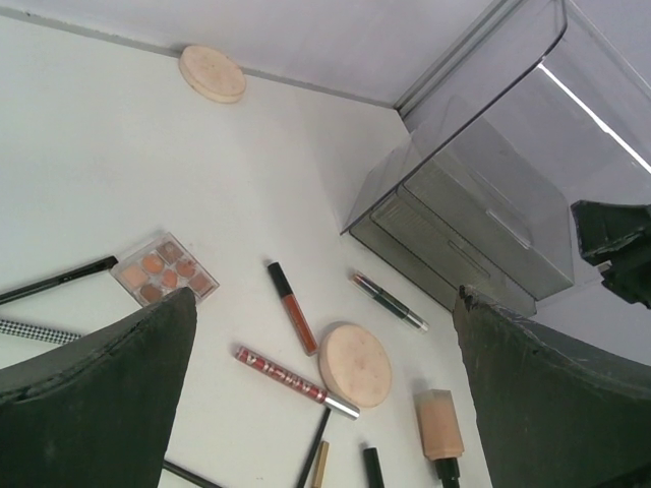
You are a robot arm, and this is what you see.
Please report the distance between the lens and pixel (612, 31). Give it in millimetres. Pixel (612, 31) sits about 626 millimetres away.
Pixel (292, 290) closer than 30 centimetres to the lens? nope
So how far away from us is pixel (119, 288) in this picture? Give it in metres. 0.365 metres, roughly.
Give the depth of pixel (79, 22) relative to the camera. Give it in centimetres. It's 48.9 centimetres away.
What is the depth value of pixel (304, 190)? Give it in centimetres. I'd estimate 56.6 centimetres.
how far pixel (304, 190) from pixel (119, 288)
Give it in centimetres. Best guess: 27.0 centimetres.
